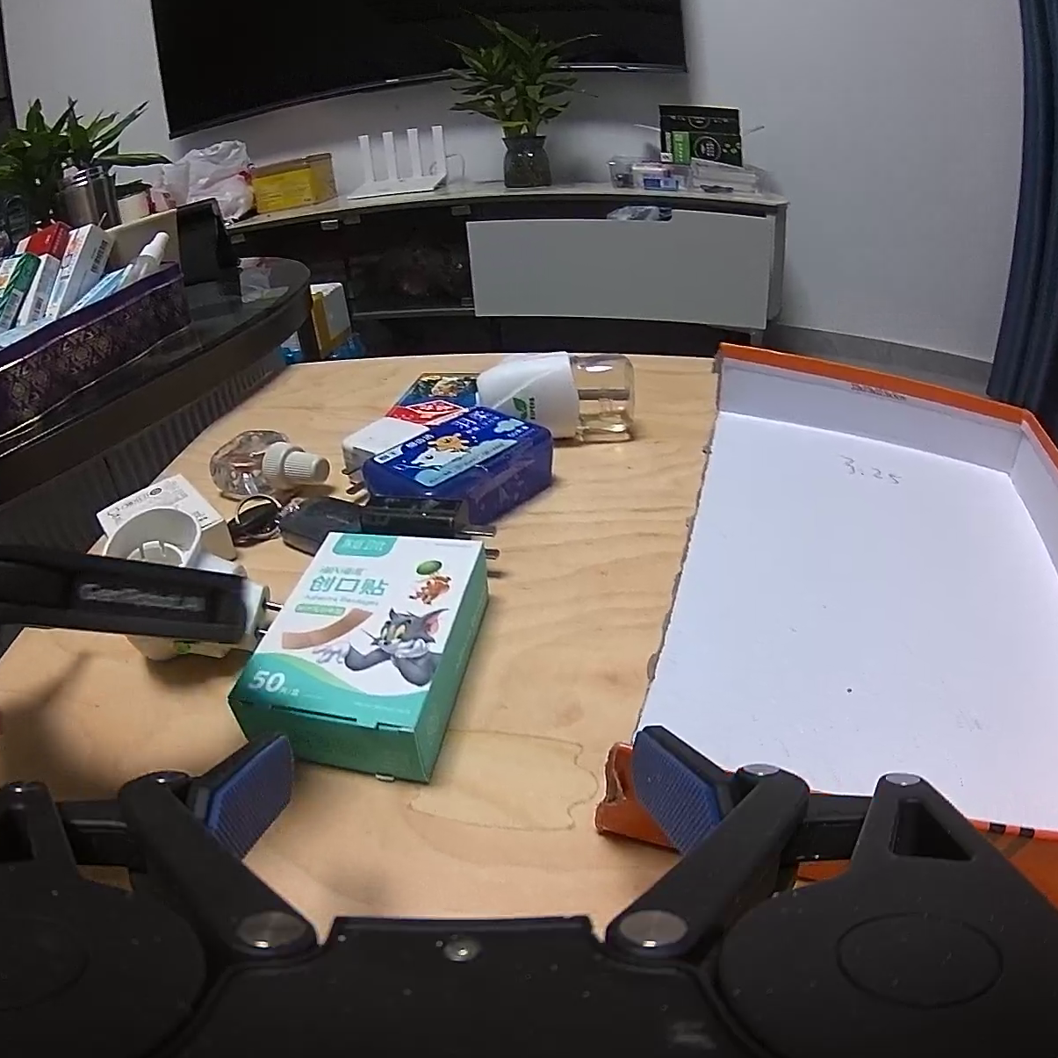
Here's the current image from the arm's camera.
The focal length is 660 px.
Q1. To grasp the teal box at pixel x=357, y=670, what opening width is needed?
Options: 0.170 metres | 0.049 metres | 0.074 metres | 0.112 metres
A1. 0.074 metres

Q2. The orange-rimmed cardboard tray at pixel x=903, y=586 and the teal box at pixel x=357, y=670: distance?
Options: 0.491 metres | 0.229 metres | 1.050 metres | 2.248 metres
A2. 0.229 metres

